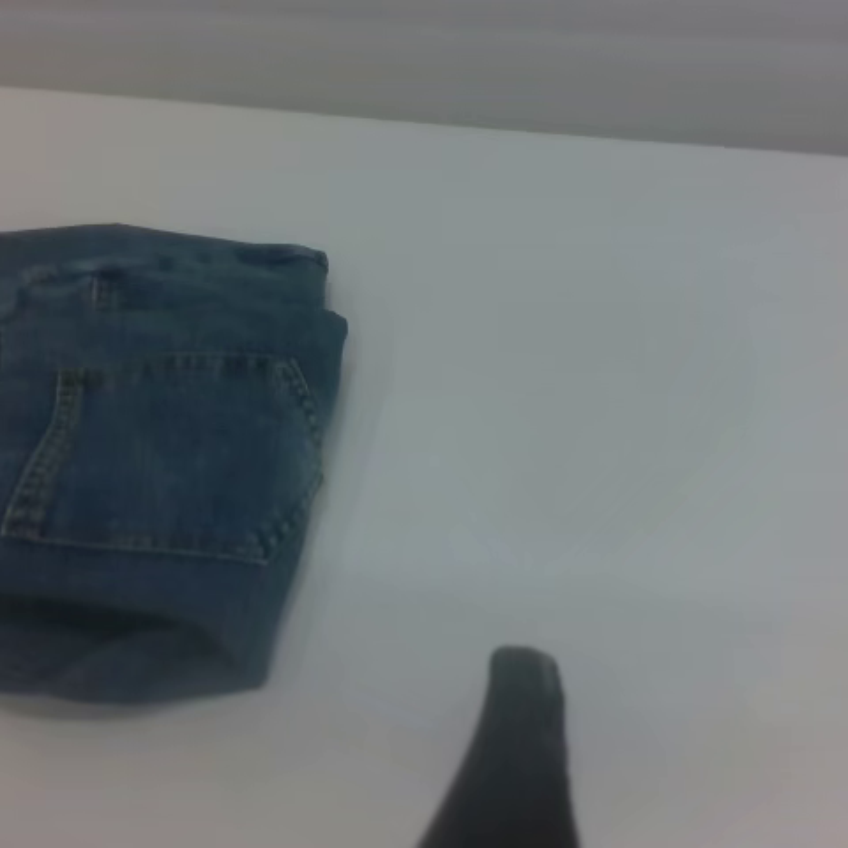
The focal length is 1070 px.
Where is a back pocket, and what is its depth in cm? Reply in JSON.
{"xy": [181, 454], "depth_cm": 50.3}
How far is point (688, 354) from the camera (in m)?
0.611
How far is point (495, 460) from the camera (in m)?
0.561
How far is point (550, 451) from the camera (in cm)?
56.4
